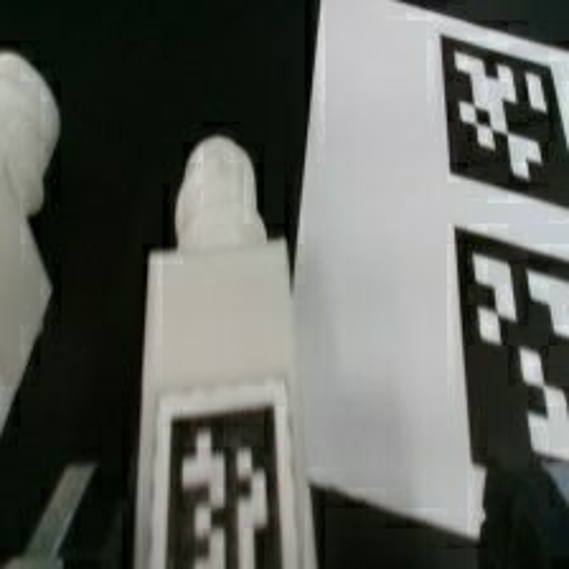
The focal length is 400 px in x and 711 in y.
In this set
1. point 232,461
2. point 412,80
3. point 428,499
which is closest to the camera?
point 232,461

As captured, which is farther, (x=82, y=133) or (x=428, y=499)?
(x=82, y=133)

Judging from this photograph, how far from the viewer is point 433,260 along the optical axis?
133 millimetres

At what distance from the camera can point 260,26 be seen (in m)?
0.168

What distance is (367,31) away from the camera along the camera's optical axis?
172mm

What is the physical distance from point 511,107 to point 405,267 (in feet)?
0.235

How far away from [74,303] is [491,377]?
12.3cm

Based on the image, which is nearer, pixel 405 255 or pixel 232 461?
pixel 232 461

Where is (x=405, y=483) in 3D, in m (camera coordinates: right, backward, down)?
(0.031, -0.106, 0.030)

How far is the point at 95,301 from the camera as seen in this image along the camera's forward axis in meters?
0.117

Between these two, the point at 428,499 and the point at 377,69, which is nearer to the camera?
the point at 428,499

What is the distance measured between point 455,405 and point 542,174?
7.3cm

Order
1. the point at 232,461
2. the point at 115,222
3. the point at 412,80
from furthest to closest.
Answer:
the point at 412,80 > the point at 115,222 > the point at 232,461

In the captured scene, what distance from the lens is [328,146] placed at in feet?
0.481

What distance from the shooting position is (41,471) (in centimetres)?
10.0

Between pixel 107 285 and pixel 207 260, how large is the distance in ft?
0.193

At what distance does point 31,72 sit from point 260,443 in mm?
97

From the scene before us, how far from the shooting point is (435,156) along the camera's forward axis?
5.88 inches

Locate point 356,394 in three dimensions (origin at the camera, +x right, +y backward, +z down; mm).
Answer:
(19, -114, 18)

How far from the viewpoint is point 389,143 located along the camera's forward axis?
0.150 meters

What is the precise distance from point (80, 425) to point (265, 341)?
0.057 metres

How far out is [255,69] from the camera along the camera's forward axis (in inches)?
6.24

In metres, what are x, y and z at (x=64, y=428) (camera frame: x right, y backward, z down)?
(-0.058, -0.104, 0.022)
